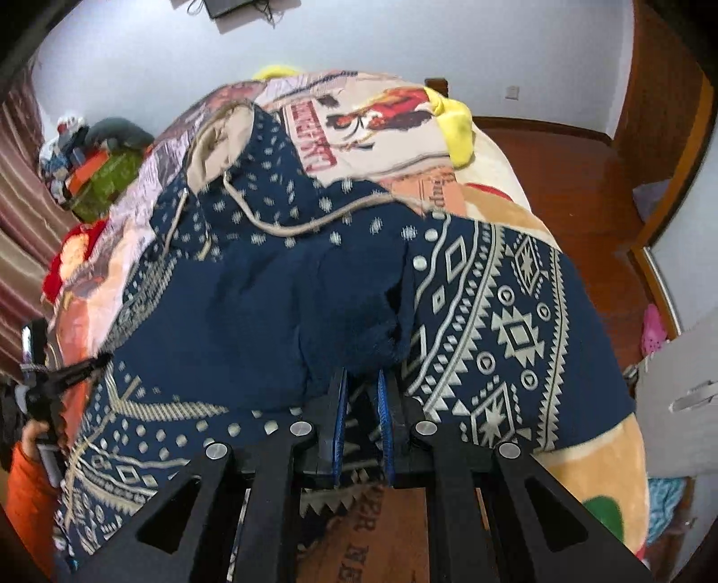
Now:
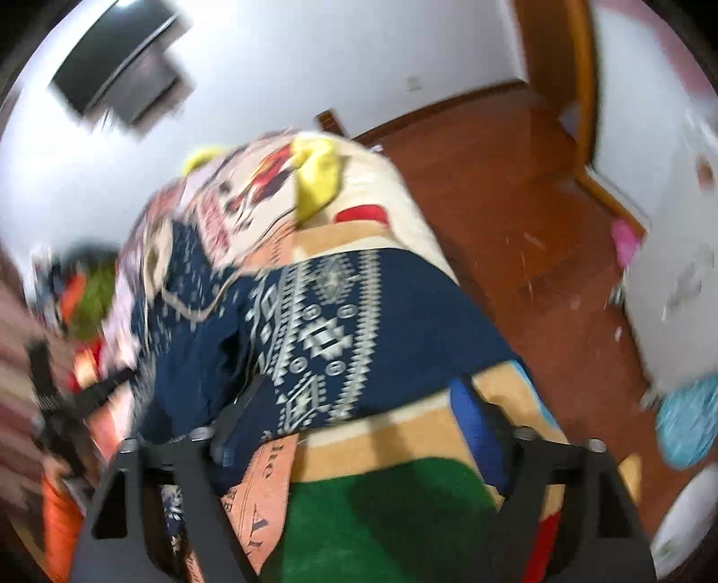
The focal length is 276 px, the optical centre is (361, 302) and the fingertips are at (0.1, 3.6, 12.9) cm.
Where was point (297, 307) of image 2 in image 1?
[489, 281]
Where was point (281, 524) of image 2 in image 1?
out of view
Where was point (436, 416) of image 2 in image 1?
[602, 456]
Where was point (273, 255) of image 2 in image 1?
[434, 196]
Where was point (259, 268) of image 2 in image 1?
[426, 204]
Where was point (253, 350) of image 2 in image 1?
[414, 316]
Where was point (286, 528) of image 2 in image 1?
out of view
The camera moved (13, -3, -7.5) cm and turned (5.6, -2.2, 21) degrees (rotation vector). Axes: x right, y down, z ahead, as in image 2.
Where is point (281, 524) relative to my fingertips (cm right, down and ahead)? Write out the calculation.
Same point in image 1: out of view, so can't triangulate
Depth by eye ≈ 11.8 cm
Right of the camera ≈ -4.7 cm
Down from the camera ≈ 13.1 cm
From the fingertips = (right, down, depth) - fingertips = (-4.7, 13.1, 11.8) - (0.1, 3.6, 12.9) = (-4.8, 9.5, -1.1) cm
If I closed now, would that point be between the fingertips? no
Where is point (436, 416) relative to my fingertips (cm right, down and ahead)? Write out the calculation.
Same point in image 1: (602, 456)
Lens distortion: too large to triangulate
Depth by eye ≈ 16.1 cm
Right of the camera ≈ 4.8 cm
Down from the camera ≈ 7.3 cm
From the fingertips = (right, down, depth) - fingertips = (4.8, 7.3, 16.1) - (0.1, 3.6, 12.9) = (4.7, 3.7, 3.2) cm
If I closed now, would that point be between the fingertips? no
